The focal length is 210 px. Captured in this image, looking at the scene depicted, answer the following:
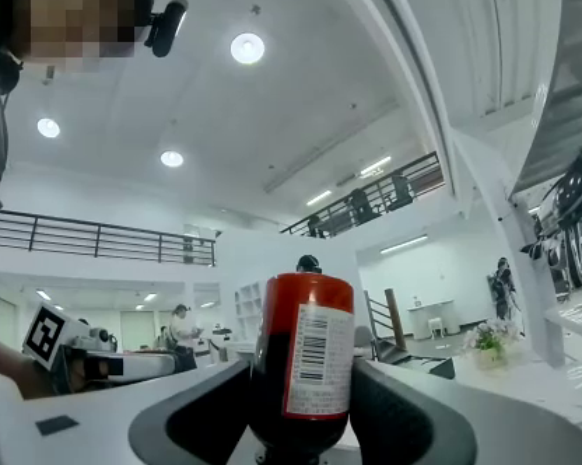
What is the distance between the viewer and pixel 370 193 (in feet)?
15.800

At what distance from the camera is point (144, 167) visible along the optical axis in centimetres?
545.6

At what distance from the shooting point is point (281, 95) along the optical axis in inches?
180.06

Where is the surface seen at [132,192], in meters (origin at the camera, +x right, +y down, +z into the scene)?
(-4.381, -1.212, 5.201)

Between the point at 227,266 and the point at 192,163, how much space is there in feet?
10.426

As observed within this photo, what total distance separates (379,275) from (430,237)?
1.616 meters

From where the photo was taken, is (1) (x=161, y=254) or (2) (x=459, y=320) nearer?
(2) (x=459, y=320)

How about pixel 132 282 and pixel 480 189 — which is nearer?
pixel 480 189

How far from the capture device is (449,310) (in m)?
3.813

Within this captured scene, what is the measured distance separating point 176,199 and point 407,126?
722.6cm

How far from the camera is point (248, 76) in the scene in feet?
13.297

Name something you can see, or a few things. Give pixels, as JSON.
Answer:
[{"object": "bottle", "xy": [302, 355]}]

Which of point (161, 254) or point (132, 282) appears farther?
point (161, 254)

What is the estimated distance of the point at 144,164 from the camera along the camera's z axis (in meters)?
5.375

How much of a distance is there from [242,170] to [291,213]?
291.7 cm

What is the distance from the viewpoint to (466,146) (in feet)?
4.530

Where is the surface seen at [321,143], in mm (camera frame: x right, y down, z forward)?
(857, -2626, 6082)

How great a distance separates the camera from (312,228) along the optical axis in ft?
18.998
